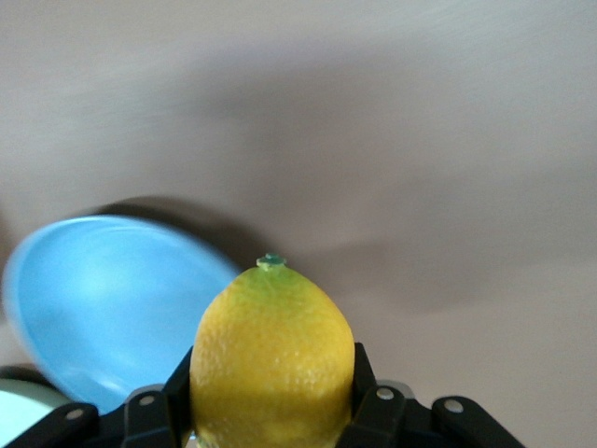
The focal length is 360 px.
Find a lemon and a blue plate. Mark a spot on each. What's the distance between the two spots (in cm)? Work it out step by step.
Lemon: pixel (272, 358), depth ~ 11.6 cm
Blue plate: pixel (108, 294), depth ~ 26.9 cm
Offset in the image plane ~ 13.5 cm
Depth offset = 26.9 - 11.6 = 15.3 cm
Straight-line distance = sqrt(offset in the image plane**2 + depth offset**2) = sqrt(13.5**2 + 15.3**2) = 20.4 cm
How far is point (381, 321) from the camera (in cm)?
24.9
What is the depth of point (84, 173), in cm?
23.9
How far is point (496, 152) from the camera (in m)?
0.19
